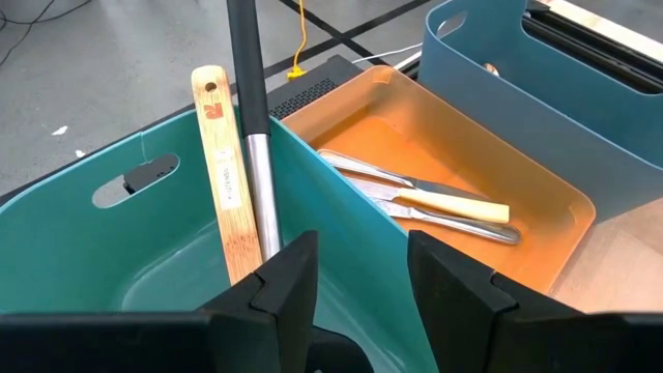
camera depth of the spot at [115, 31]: 1872 millimeters.
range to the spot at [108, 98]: 1580 millimeters.
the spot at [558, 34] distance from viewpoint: 548 millimeters.
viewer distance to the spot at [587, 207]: 288 millimeters.
